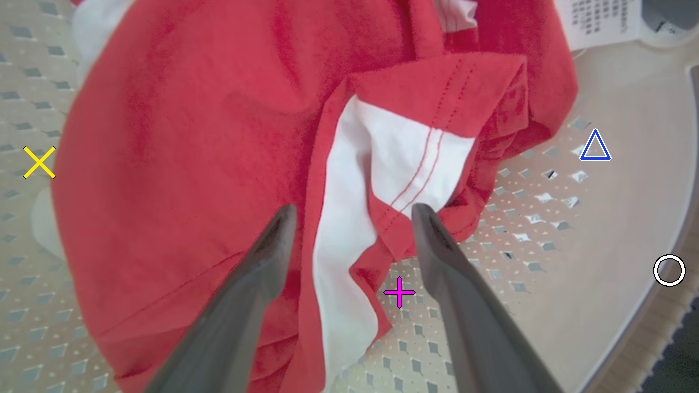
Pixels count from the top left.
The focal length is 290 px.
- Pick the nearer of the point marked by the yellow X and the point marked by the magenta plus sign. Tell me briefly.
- Going with the point marked by the yellow X.
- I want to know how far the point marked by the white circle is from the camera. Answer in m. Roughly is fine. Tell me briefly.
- 0.10 m or so.
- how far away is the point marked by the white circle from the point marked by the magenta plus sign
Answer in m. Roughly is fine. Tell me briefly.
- About 0.13 m.
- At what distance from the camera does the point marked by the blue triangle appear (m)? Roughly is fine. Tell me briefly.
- Around 0.12 m.
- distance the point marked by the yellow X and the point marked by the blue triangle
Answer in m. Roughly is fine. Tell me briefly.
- Roughly 0.25 m.
